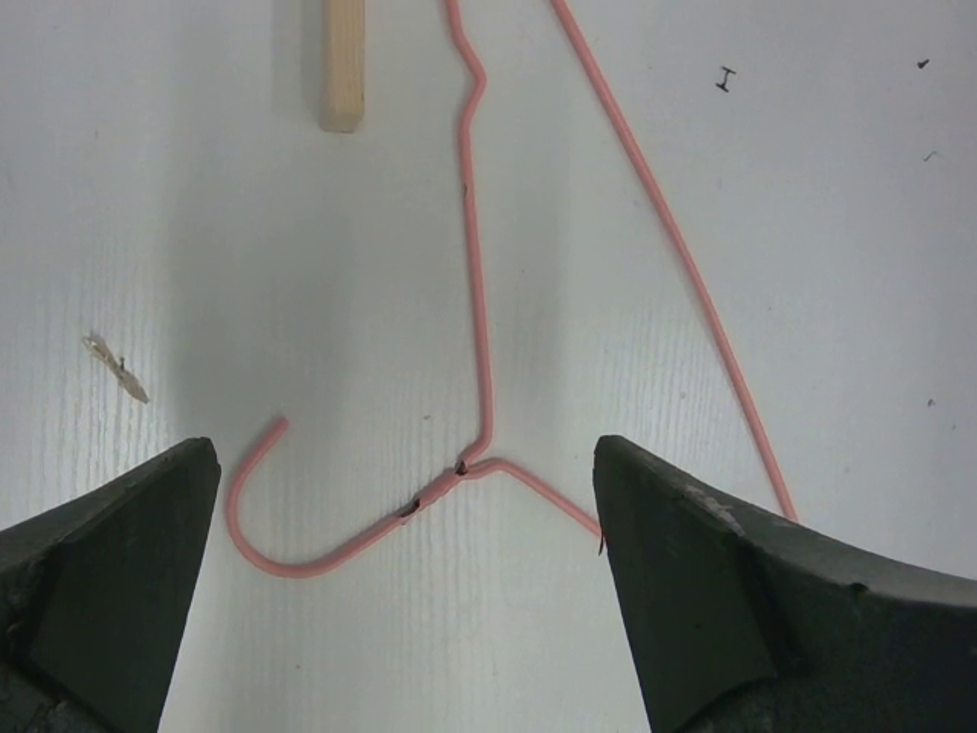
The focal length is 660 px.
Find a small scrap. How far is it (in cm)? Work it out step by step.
Position in the image: (93, 342)
Opposite edges: (88, 336), (147, 401)
Apparent size = sqrt((147 - 88)**2 + (401 - 336)**2) = 88 px
Real size ~ 3.0 cm
Distance from the camera = focal length * real size / apparent size = 660 * 3.0 / 88 = 22.5 cm
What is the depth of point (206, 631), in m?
0.246
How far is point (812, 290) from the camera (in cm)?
30.8
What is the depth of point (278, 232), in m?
0.245
